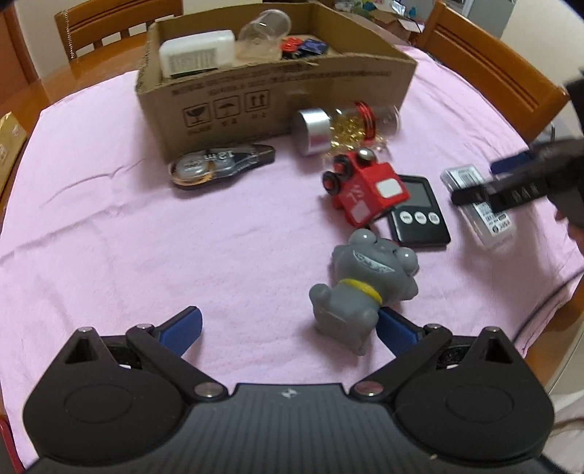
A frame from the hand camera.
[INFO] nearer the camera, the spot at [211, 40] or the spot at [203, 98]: the spot at [203, 98]
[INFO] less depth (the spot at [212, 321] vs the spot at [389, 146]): the spot at [212, 321]
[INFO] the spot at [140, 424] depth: 1.7 in
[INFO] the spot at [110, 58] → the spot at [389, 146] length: 19.4 in
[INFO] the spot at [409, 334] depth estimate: 4.0 in
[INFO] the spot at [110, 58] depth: 12.7 in
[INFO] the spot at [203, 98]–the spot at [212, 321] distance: 6.0 in
